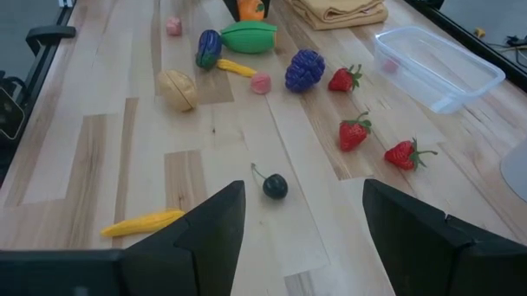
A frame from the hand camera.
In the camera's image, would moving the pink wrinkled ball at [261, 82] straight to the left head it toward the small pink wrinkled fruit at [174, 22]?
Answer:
yes
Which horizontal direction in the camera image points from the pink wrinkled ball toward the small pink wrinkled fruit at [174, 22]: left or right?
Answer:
left
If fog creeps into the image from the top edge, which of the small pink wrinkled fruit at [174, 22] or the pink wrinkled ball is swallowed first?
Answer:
the small pink wrinkled fruit
